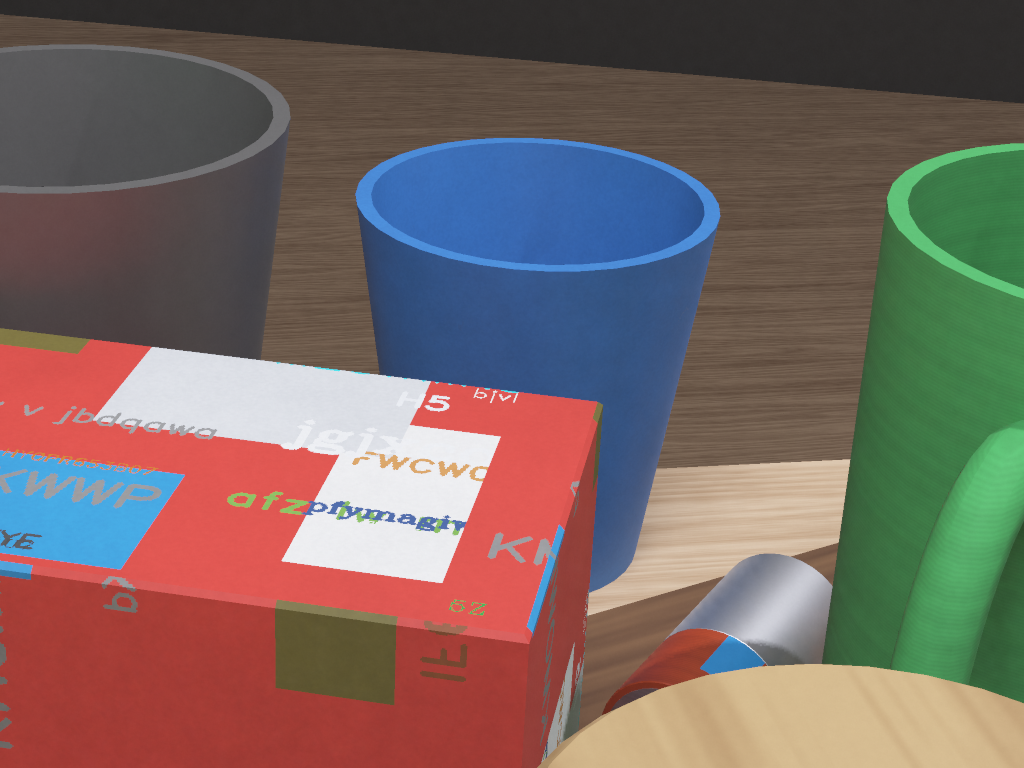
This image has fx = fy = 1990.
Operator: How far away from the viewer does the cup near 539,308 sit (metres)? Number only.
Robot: 0.36
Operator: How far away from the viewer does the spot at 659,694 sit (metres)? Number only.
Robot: 0.20
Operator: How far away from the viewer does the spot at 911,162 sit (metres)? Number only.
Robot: 2.93
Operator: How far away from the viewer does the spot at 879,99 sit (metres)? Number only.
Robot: 3.19
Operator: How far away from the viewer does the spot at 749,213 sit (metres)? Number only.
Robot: 2.71
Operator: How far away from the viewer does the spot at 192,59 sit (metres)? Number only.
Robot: 0.38
